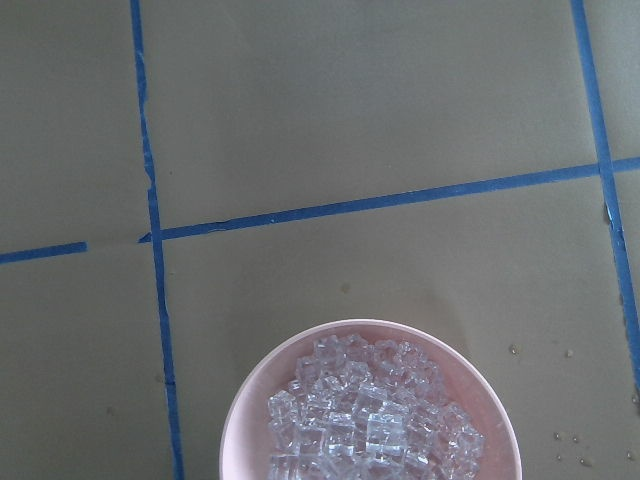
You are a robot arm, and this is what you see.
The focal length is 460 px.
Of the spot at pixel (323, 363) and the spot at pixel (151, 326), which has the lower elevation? the spot at pixel (151, 326)
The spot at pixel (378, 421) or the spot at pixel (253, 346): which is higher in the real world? the spot at pixel (378, 421)
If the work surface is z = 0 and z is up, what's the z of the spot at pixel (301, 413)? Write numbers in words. four centimetres
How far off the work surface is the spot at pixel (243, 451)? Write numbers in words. seven centimetres
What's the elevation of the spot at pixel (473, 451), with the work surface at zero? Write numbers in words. five centimetres
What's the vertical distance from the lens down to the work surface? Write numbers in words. forty-two centimetres
